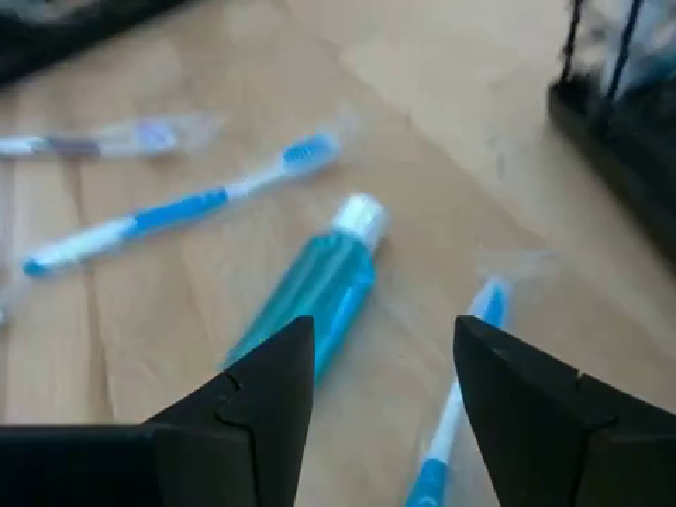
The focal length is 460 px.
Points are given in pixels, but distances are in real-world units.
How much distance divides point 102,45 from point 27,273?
275 millimetres

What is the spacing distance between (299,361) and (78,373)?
16.1 cm

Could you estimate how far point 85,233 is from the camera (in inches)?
9.71

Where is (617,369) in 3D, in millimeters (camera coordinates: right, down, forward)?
(92, 38, 147)

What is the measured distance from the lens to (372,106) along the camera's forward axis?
0.266 meters

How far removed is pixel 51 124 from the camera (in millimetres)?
350

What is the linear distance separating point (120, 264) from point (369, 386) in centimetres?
14.9

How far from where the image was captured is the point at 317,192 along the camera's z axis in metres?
0.233

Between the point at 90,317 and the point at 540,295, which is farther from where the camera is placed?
the point at 90,317

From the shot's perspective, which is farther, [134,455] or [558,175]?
[558,175]

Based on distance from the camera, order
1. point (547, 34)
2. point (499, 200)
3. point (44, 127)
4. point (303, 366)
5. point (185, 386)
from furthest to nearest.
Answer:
1. point (44, 127)
2. point (547, 34)
3. point (499, 200)
4. point (185, 386)
5. point (303, 366)

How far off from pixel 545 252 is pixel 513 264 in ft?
0.044

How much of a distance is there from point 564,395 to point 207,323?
0.160m

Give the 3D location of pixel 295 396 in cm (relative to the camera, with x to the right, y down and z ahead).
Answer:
(-0.8, 2.6, 8.1)

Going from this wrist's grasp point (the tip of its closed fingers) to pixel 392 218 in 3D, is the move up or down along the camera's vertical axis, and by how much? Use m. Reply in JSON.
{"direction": "up", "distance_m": 0.035}

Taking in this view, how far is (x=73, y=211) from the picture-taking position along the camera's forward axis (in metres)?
0.273

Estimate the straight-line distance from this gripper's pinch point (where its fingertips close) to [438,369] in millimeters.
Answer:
62

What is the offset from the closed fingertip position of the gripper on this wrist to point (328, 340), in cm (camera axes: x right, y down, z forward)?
(-1.4, 1.3, 5.6)

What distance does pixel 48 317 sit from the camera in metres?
0.224

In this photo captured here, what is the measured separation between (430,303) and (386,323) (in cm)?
1.9

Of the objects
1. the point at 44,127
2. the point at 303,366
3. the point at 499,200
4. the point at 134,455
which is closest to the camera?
the point at 134,455

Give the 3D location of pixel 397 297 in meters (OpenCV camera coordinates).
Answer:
(0.024, 0.018, 0.183)

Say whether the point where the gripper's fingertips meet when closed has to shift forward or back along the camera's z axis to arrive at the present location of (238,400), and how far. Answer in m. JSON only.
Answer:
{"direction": "back", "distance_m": 0.045}

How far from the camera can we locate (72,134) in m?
0.331

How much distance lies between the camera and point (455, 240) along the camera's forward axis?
0.194 m

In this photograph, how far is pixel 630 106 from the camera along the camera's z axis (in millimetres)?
184

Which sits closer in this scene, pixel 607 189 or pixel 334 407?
pixel 334 407
